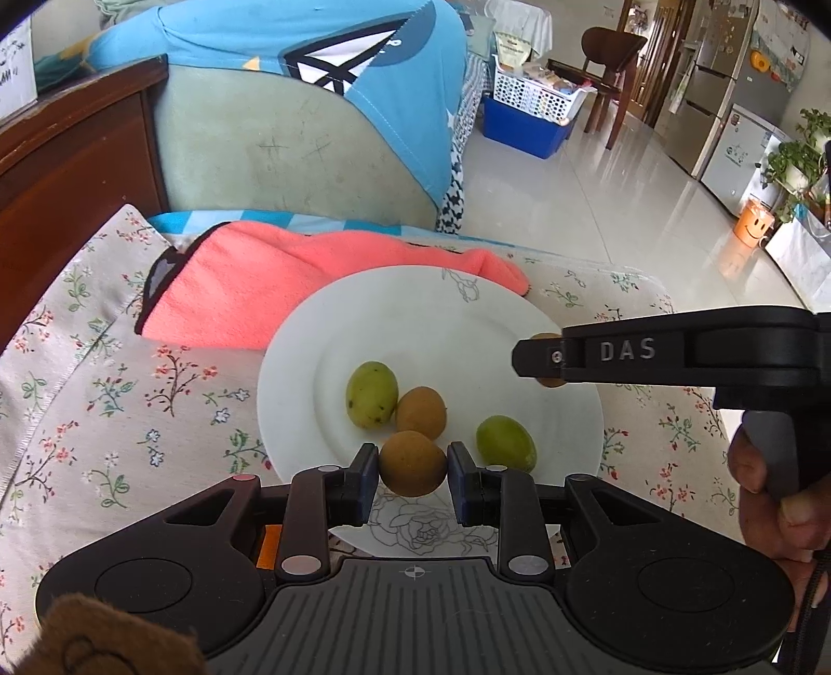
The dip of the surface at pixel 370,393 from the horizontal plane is 17 degrees.
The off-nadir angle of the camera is 43 degrees.
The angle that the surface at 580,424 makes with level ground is 13 degrees.
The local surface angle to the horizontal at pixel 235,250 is 12 degrees.
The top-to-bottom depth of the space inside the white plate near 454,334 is 0.5 inches.
